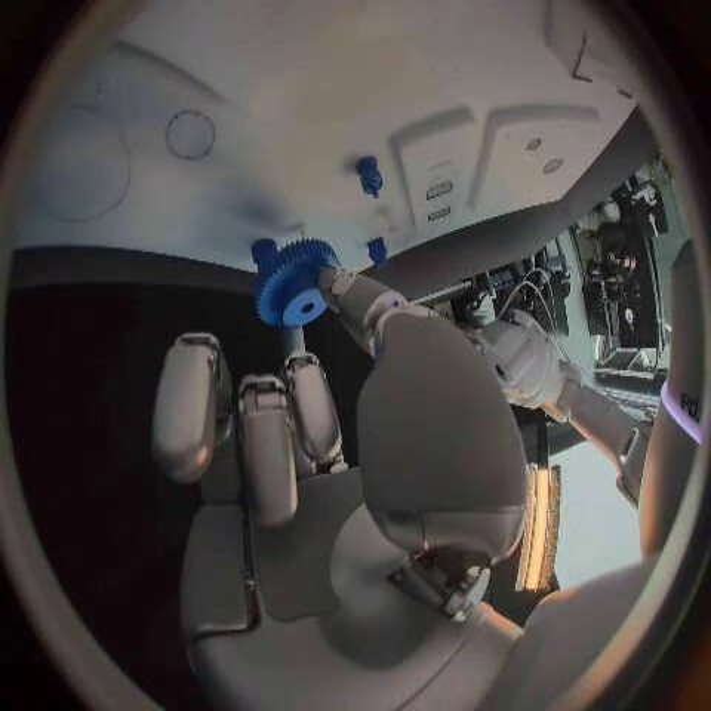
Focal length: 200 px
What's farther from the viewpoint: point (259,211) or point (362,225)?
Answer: For point (259,211) versus point (362,225), the deeper object is point (362,225).
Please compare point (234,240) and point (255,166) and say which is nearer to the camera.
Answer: Of point (234,240) and point (255,166), the lower depth value goes to point (255,166).
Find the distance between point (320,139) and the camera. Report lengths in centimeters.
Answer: Point (320,139) lies at roughly 8.4 cm from the camera.
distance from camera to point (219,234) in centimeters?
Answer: From where the picture was taken, point (219,234) is about 12.1 cm away.
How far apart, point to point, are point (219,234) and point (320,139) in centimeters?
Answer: A straight line from point (219,234) to point (320,139) would be 9.2 cm long.
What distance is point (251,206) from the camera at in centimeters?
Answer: Point (251,206) has a depth from the camera of 11.2 cm.
